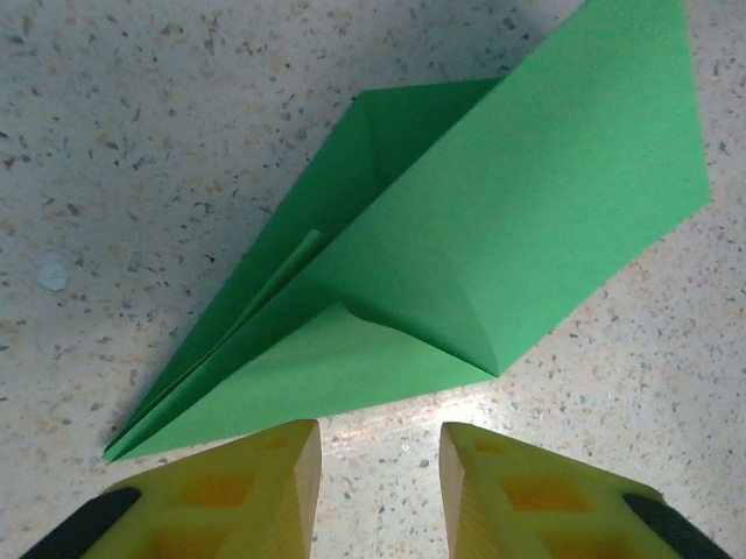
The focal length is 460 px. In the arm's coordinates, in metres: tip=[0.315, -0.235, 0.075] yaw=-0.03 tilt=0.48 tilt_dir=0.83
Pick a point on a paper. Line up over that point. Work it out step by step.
Paper: pixel (466, 232)
Spot straight below the gripper: (331, 377)
Gap right in the picture ≈ 0.037 m
Gap up in the picture ≈ 0.043 m
Picture right, in the arm's axes = (cos(yaw), sin(yaw)) = (cos(-0.03), sin(-0.03)) = (1.000, -0.030)
Picture up, in the arm's axes = (-sin(yaw), cos(yaw)) = (0.030, 1.000)
Move = gap right × picture right + gap up × picture up = 0.037 × (1.000, -0.030) + 0.043 × (0.030, 1.000) = (0.038, 0.042) m
Goal = tip + move = (0.315, -0.235) + (0.038, 0.042) = (0.353, -0.193) m
Distance to move = √(0.038² + 0.042²) = 0.057 m
Lined up already (within 0.02 m)? 0.057 ≥ 0.02, so no
